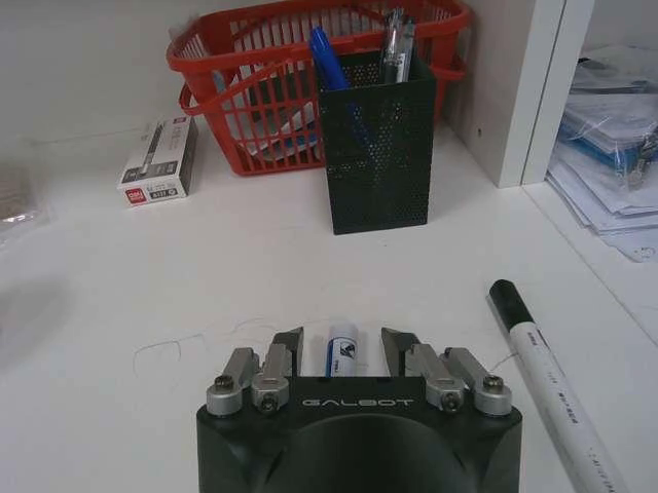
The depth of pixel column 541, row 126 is 30 cm.
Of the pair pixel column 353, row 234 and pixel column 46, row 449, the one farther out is pixel column 353, row 234.
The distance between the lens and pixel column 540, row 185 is 32 cm.
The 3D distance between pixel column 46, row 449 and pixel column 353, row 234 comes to 22 cm.
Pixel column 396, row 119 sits 25 cm from the camera.
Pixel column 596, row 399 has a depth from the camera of 19 cm.
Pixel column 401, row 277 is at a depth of 27 cm.
